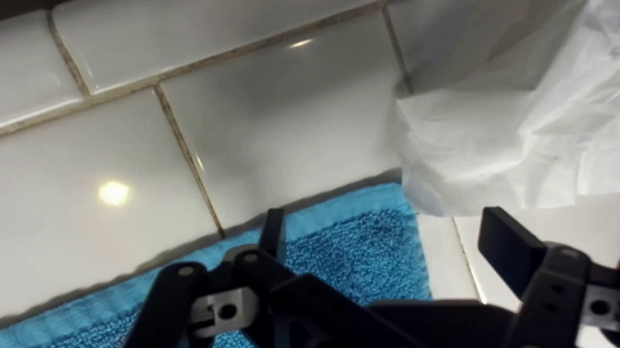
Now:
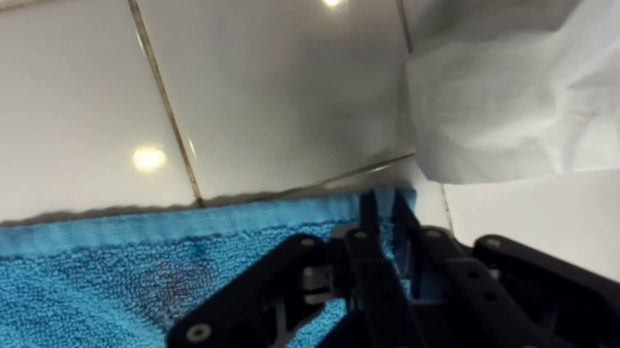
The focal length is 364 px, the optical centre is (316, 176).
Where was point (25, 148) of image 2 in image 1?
[71, 254]
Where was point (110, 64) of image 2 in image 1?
[149, 163]
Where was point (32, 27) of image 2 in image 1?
[71, 138]
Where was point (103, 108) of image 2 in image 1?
[145, 205]
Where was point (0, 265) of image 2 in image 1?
out of view
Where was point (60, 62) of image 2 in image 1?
[100, 167]
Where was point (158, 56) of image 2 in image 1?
[193, 150]
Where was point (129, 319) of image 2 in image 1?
out of view
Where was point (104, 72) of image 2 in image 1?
[144, 171]
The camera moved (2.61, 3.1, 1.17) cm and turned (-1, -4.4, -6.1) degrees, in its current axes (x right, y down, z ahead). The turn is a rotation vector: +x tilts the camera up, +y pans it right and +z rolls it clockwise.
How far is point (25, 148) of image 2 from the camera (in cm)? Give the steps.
Same point in image 1: (71, 254)
Lens distortion: small
Corrected for the turn = (71, 254) rotated by (1, 4.4, 6.1) degrees = (104, 220)
Parallax in x = 104 - 25 = 79 px
Pixels from centre = 104 - 316 = -212 px
Depth = (focal length * move right - pixels from centre * move ahead) / parallax = (364 * 2.61 - (-212) * 1.17) / 79 = (950.04 - (-248.04)) / 79 = 1198.08 / 79 = 15.2 cm
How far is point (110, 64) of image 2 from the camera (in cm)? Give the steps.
Same point in image 1: (149, 163)
Lens distortion: small
Corrected for the turn = (149, 163) rotated by (1, 4.4, 6.1) degrees = (184, 141)
Parallax in y = 141 - 64 = 77 px
Pixels from centre = 141 - 176 = -35 px
Depth = (focal length * move down - pixels from centre * move ahead) / parallax = (364 * 3.1 - (-35) * 1.17) / 77 = (1128.4 - (-40.95)) / 77 = 1169.35 / 77 = 15.2 cm
